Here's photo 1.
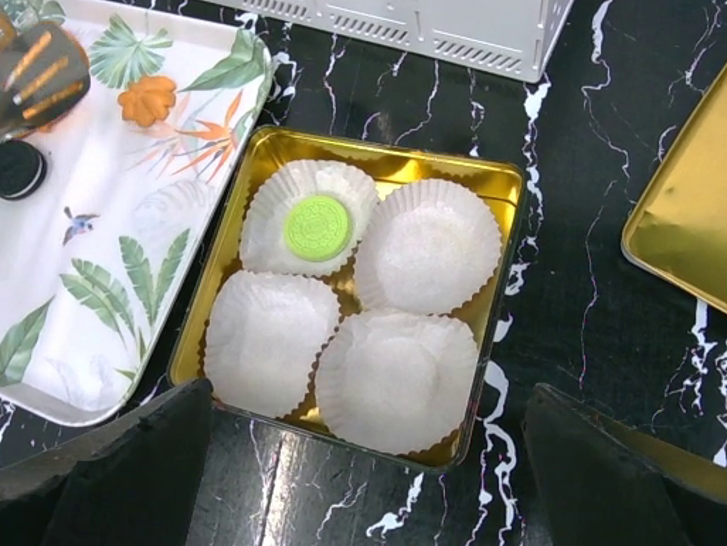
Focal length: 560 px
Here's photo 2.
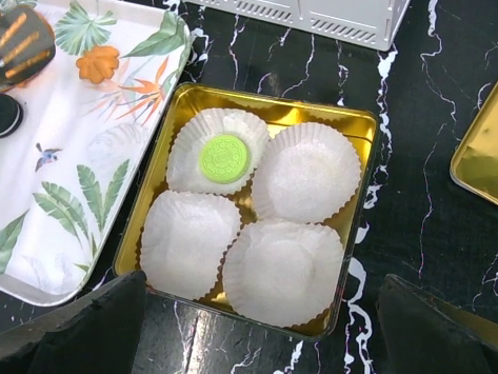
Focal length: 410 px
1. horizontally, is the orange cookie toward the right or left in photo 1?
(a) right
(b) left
b
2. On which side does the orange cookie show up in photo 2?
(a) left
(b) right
a
